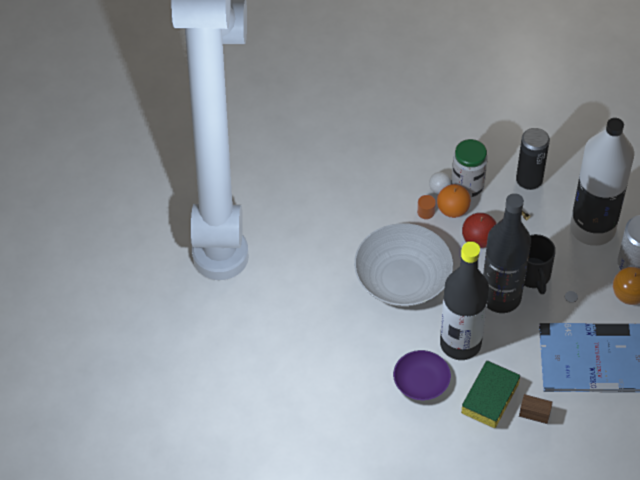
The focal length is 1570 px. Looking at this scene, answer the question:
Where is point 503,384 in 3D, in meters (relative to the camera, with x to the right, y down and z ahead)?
(0.322, 0.254, 2.762)

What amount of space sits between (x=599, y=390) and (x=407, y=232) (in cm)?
46.2

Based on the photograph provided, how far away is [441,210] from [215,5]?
0.69 metres

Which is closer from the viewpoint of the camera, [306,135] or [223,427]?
[223,427]

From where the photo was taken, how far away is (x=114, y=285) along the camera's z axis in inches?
115.48

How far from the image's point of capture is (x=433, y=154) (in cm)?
309.4

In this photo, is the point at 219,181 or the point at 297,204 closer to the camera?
the point at 219,181

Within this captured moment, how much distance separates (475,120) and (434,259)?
360 mm

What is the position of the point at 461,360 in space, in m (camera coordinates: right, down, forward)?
(0.255, 0.217, 2.829)

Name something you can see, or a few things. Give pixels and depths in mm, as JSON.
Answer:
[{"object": "bottle", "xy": [602, 185], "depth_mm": 2809}, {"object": "block", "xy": [535, 409], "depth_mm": 2733}]

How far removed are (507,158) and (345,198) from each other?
1.089 ft

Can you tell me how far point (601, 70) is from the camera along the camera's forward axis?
10.524 feet

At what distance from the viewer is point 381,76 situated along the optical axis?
320.9cm

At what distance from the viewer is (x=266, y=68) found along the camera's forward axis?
10.586 ft

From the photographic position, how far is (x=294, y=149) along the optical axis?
10.193ft

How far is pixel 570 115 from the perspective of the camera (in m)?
3.14

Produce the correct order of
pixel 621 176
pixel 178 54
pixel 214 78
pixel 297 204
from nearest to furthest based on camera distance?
pixel 214 78, pixel 621 176, pixel 297 204, pixel 178 54

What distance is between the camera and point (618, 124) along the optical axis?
2.73 metres
